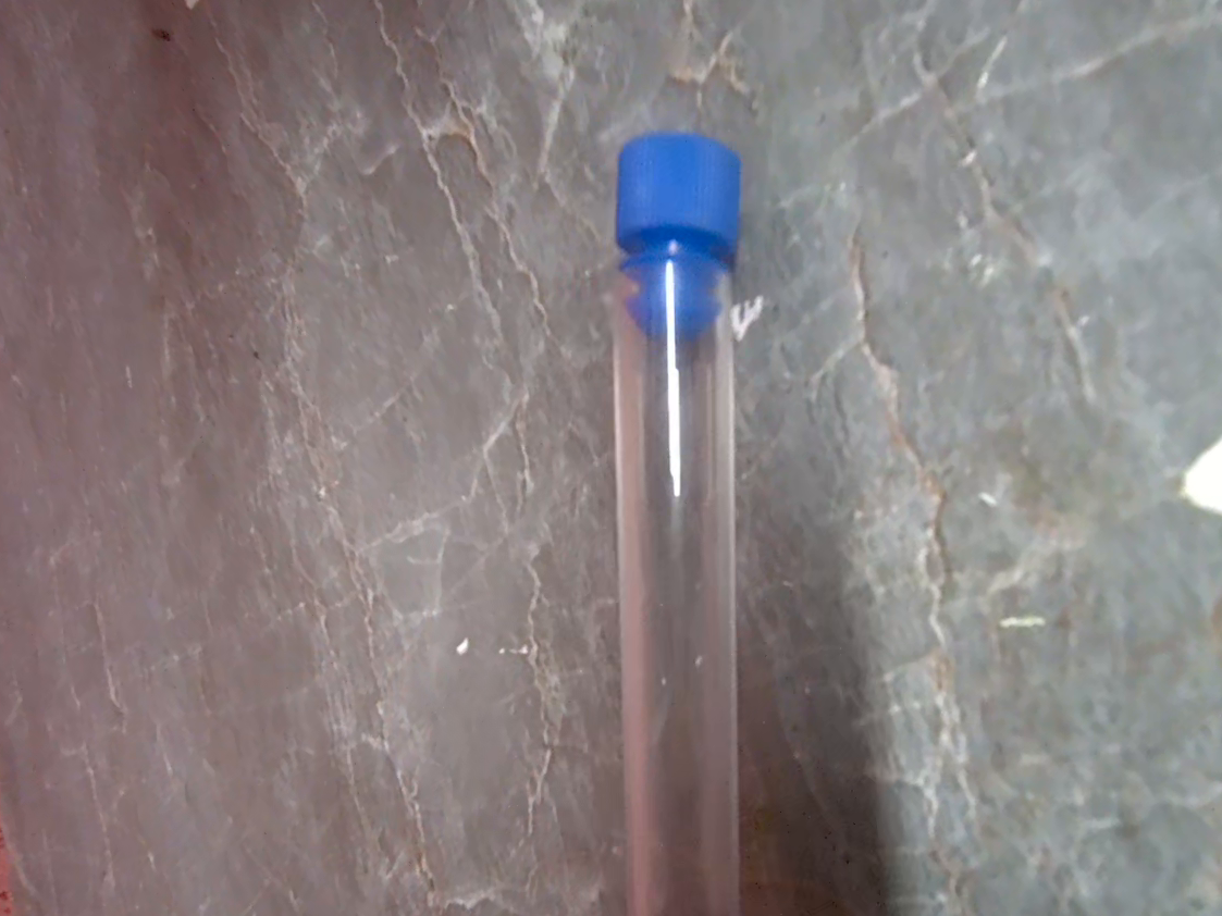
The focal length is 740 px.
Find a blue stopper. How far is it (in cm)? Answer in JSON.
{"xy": [682, 175], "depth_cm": 8.7}
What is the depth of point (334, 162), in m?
0.153
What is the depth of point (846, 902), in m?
0.100
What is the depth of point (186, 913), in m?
0.227
